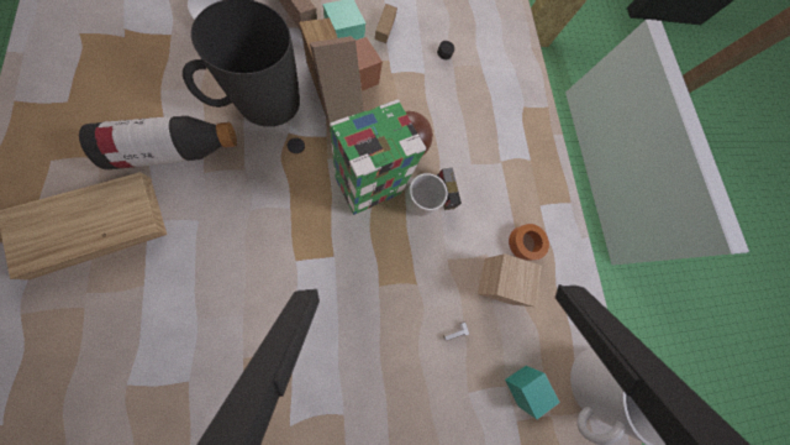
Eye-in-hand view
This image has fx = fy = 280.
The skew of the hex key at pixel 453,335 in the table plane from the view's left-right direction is 16°.
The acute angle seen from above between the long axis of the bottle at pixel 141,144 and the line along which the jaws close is 12°.
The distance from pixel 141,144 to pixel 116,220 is 3.6in.
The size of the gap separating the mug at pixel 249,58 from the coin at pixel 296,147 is 1.0in.
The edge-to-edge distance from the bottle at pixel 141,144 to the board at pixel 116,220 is 0.3in.
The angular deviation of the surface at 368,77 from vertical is 0°.
